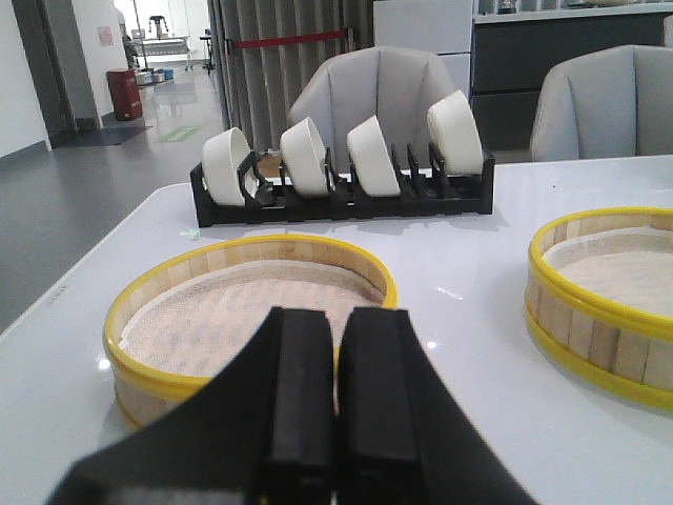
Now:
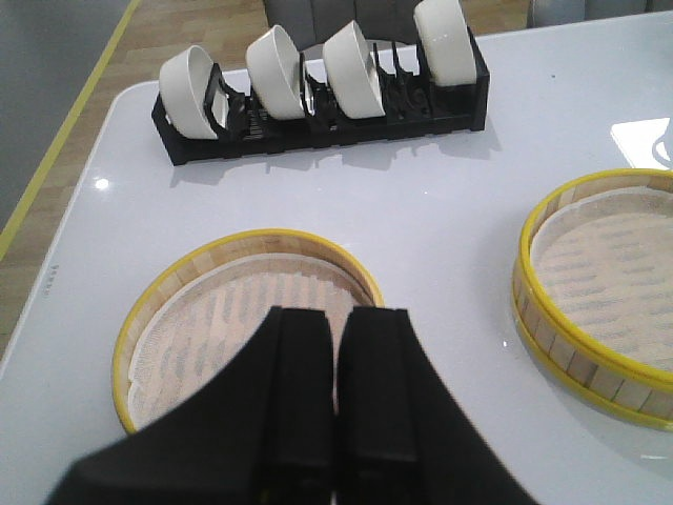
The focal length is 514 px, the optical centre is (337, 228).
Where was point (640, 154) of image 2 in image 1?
hidden
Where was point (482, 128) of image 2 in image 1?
[490, 213]
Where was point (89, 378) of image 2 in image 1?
[74, 361]
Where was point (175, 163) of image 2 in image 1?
[201, 225]
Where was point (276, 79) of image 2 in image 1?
[305, 151]
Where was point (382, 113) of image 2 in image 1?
[397, 191]
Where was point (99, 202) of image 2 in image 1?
[122, 246]
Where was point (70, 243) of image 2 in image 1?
[87, 270]
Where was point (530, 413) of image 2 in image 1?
[551, 403]
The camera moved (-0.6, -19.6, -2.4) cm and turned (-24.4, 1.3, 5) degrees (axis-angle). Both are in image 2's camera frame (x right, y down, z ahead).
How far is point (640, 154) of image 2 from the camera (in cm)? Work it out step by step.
Match in image 1: hidden, so can't triangulate
Estimated depth ≈ 58.6 cm
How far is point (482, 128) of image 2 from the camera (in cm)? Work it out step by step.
Match in image 1: (490, 213)
Lens distortion: small
Corrected for the turn = (490, 213) rotated by (24.4, -1.3, -5) degrees = (482, -37)
Disparity in y = -37 - 128 = -165 px
Pixels from centre = -37 - 228 = -265 px
Depth = (focal length · move down - pixels from centre · move ahead) / disparity = (514 · (-19.6) - (-265) · (-2.4)) / (-165) = (-10074.4 - 636) / (-165) = -10710.4 / (-165) = 64.9 cm
